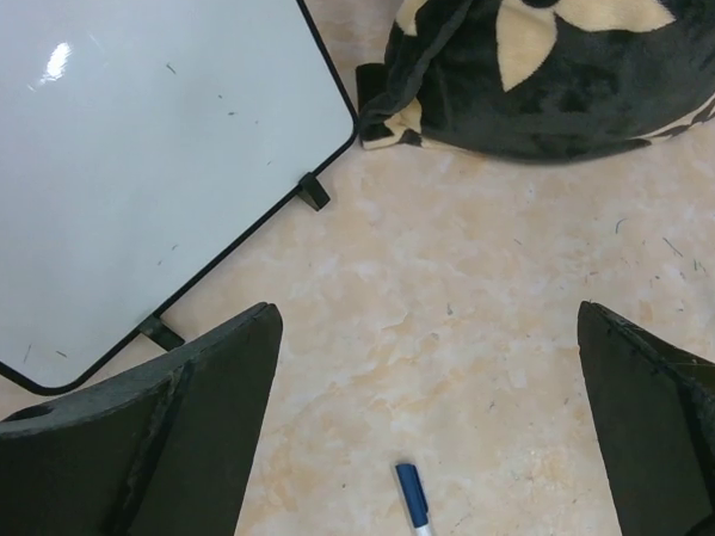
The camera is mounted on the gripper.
Input: Still short of the marker after the jaws advance 50mm straight ahead? True or false?
Output: False
Input: gripper pushed 90mm where it points... still short of the whiteboard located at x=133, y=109? True or false?
Output: True
Input: Measure the sideways offset of the marker from the jaws. Reply in plain English.
Output: Just about 15mm to the left.
Input: Left of the end effector or right of it, where's the whiteboard? Reply in plain English.
Output: Easy: left.
